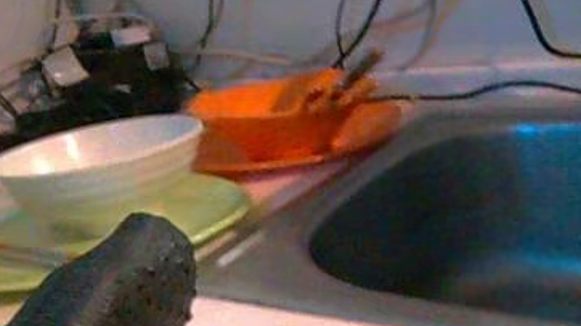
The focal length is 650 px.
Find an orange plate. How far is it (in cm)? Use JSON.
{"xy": [371, 122], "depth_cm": 61.3}
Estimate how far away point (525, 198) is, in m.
0.636
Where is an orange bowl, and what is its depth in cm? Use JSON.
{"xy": [272, 138], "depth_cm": 58.0}
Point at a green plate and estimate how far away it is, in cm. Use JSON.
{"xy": [204, 204], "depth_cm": 50.7}
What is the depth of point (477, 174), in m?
0.633
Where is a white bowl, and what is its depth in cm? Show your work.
Position in the image: (82, 179)
Edges: (17, 201), (195, 152)
Apparent span = √((195 - 17)² + (201 - 152)²) = 185 px
Physical span ≈ 12.8 cm
Distance from the camera = focal length × physical span / apparent span = 650 × 12.8 / 185 = 45.0 cm
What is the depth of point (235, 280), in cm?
39.1
